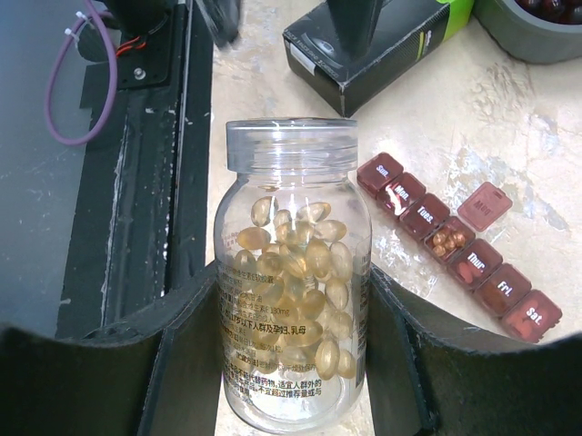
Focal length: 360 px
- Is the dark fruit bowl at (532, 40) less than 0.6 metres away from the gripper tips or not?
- Yes.
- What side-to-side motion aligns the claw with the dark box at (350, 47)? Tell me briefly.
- Roughly 0.028 metres right.
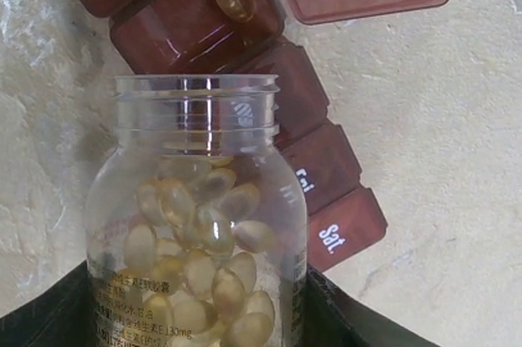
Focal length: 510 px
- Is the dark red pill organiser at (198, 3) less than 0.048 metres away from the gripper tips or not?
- No.
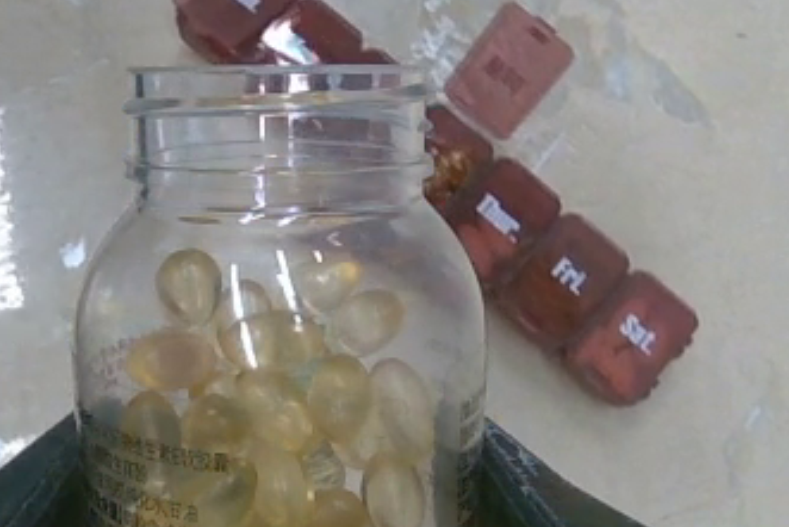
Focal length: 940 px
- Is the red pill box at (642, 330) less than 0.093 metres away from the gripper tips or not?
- No.
